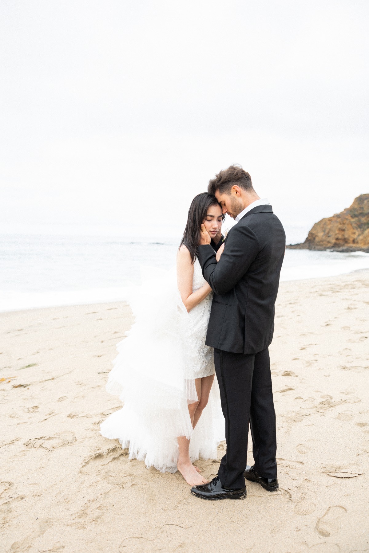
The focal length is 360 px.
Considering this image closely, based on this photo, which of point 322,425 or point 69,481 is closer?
point 69,481

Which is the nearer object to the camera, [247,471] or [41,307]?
[247,471]

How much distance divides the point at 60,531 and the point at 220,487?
103 centimetres

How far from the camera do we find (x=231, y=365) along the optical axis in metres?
2.31

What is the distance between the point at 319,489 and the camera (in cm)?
242

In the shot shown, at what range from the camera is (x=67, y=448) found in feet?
9.95

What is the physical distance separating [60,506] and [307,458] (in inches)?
71.2

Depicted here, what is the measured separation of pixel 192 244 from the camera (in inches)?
99.0

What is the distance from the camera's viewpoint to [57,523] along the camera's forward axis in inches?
88.1

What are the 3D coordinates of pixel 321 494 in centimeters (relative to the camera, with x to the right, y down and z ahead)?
(89, 142, 237)

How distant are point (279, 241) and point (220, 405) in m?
1.54

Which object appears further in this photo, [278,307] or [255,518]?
[278,307]

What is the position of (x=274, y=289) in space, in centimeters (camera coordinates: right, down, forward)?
(58, 9, 232)

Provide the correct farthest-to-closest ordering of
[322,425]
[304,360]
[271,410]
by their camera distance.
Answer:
[304,360] > [322,425] > [271,410]

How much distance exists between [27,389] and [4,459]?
4.71 ft

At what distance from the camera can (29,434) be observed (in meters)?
3.26

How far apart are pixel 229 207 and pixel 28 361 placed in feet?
14.0

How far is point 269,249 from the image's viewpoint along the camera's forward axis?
217 centimetres

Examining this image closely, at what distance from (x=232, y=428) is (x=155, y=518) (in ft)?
2.36

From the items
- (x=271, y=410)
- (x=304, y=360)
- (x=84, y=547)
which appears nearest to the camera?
(x=84, y=547)

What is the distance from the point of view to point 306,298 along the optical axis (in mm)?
9023

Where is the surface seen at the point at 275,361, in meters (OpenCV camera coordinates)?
(1.19, 1.10, 4.72)

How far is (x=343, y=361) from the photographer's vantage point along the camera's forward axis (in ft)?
14.6
